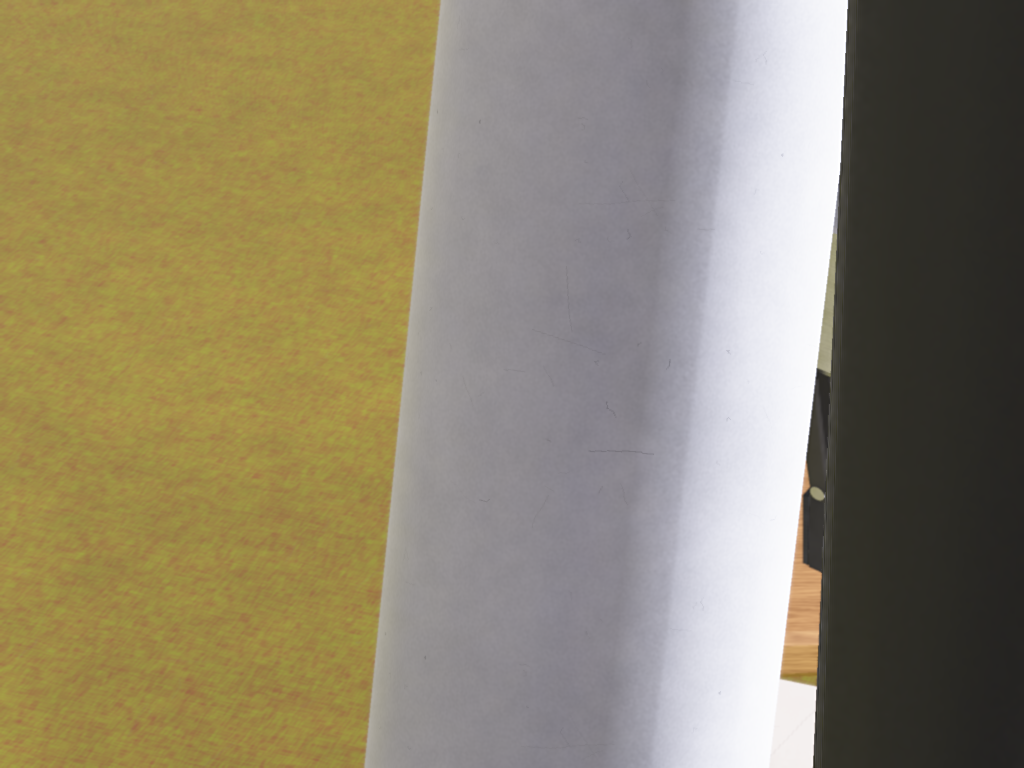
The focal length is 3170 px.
Question: What's the 3D distance the point at (x=199, y=212) to the point at (x=961, y=424)?
Answer: 3.22 m

Question: Which sits further from the lens, the point at (x=164, y=99) or the point at (x=7, y=682)?
Answer: the point at (x=164, y=99)

Question: From the camera, how far is the point at (x=372, y=406)?
Answer: 3.11 m

Question: Based on this photo, what's the distance between the point at (x=372, y=406) and the point at (x=164, y=99)?
Answer: 0.90 m

Question: Please estimate how far the point at (x=7, y=682) lies from the point at (x=275, y=628).
Answer: 0.24 m

Question: depth from camera for the point at (x=961, y=424)
Answer: 0.36 m

Question: Could you estimate how far the point at (x=887, y=326) is from the camera?
Answer: 0.36 m

Question: Distance to the point at (x=199, y=212) exceeds distance to the point at (x=275, y=628) by how much?
Answer: 0.85 m

